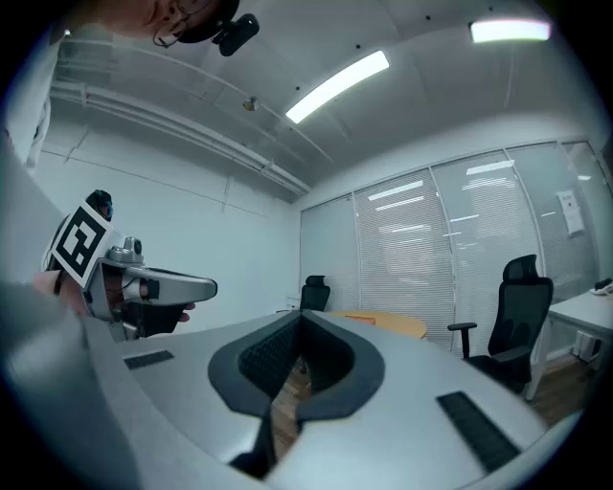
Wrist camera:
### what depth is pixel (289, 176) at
2.40 m

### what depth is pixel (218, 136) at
1.48 m

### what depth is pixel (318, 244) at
2.43 m

